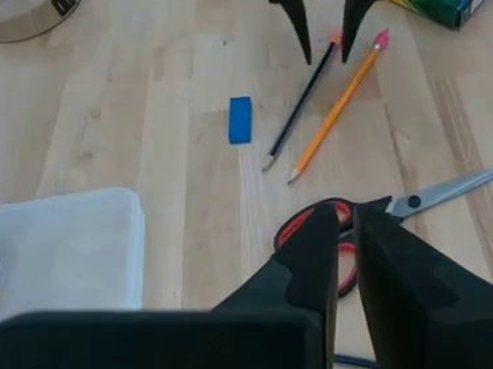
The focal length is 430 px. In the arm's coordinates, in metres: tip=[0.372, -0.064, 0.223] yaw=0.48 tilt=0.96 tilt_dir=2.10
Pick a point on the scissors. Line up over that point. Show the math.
Scissors: at (397, 205)
Spot straight below the gripper: (348, 364)
Offset right in the image ≈ 0.046 m
Offset up in the image ≈ 0.115 m
Image right, in the arm's axes = (cos(yaw), sin(yaw)) = (cos(0.48), sin(0.48)) = (0.887, 0.462)
Image up, in the arm's axes = (-sin(yaw), cos(yaw)) = (-0.462, 0.887)
Move = offset right · image right + offset up · image up = 0.046 · (0.887, 0.462) + 0.115 · (-0.462, 0.887) = (-0.012, 0.123) m
Target = tip + move = (0.372, -0.064) + (-0.012, 0.123) = (0.360, 0.059) m
Distance to move = √((-0.012)² + 0.123²) = 0.124 m
Lined up before the move (within 0.02 m)? 0.124 ≥ 0.02, so no
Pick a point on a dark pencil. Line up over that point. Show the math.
Dark pencil: at (269, 160)
Spot straight below the gripper: (348, 364)
Offset right in the image ≈ -0.061 m
Offset up in the image ≈ 0.165 m
Image right, in the arm's axes = (cos(yaw), sin(yaw)) = (cos(0.48), sin(0.48)) = (0.887, 0.462)
Image up, in the arm's axes = (-sin(yaw), cos(yaw)) = (-0.462, 0.887)
Move = offset right · image right + offset up · image up = -0.061 · (0.887, 0.462) + 0.165 · (-0.462, 0.887) = (-0.130, 0.118) m
Target = tip + move = (0.372, -0.064) + (-0.130, 0.118) = (0.242, 0.054) m
Distance to move = √((-0.130)² + 0.118²) = 0.176 m
Lined up before the move (within 0.02 m)? 0.176 ≥ 0.02, so no
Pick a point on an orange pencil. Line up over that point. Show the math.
Orange pencil: at (381, 39)
Spot straight below the gripper: (348, 364)
Offset right in the image ≈ 0.051 m
Offset up in the image ≈ 0.304 m
Image right, in the arm's axes = (cos(yaw), sin(yaw)) = (cos(0.48), sin(0.48)) = (0.887, 0.462)
Image up, in the arm's axes = (-sin(yaw), cos(yaw)) = (-0.462, 0.887)
Move = offset right · image right + offset up · image up = 0.051 · (0.887, 0.462) + 0.304 · (-0.462, 0.887) = (-0.095, 0.293) m
Target = tip + move = (0.372, -0.064) + (-0.095, 0.293) = (0.277, 0.229) m
Distance to move = √((-0.095)² + 0.293²) = 0.308 m
Lined up before the move (within 0.02 m)? 0.308 ≥ 0.02, so no
